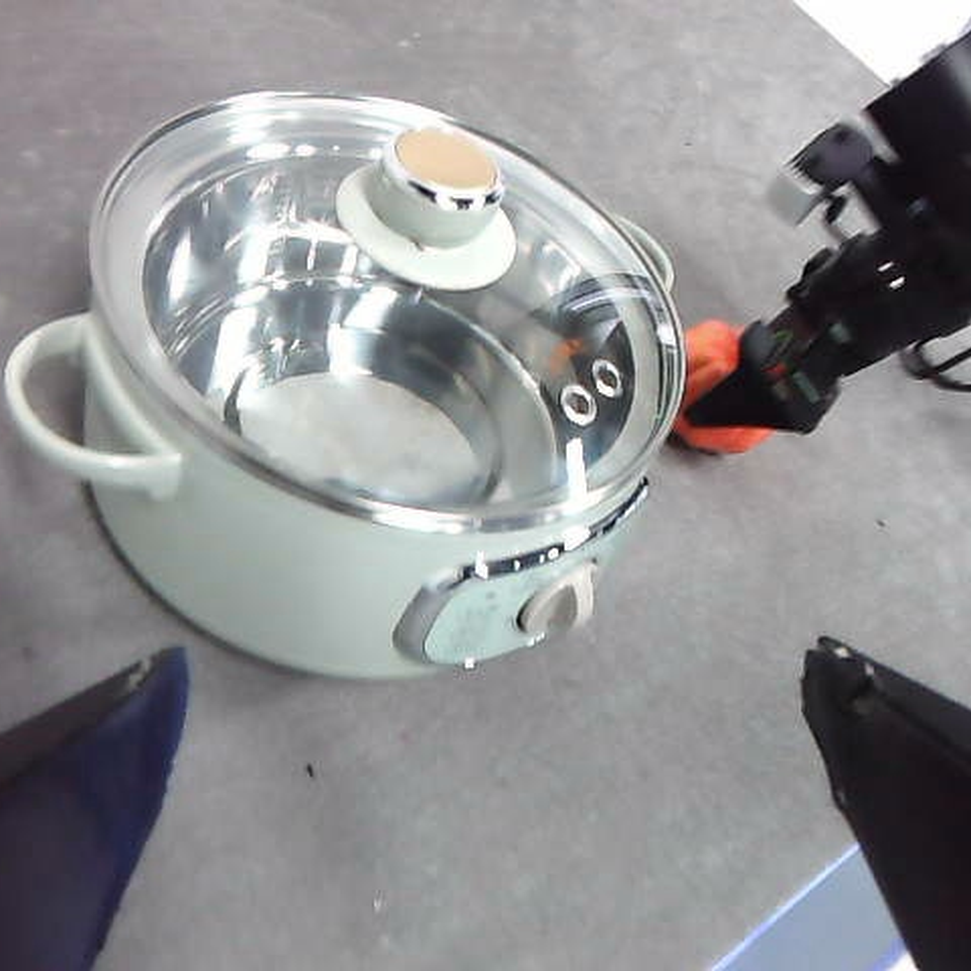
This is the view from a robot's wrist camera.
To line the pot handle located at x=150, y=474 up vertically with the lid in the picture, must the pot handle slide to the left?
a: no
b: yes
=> a: no
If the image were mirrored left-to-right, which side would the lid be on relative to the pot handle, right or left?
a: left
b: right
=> a: left
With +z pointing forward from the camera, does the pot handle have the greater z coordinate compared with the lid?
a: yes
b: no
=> b: no
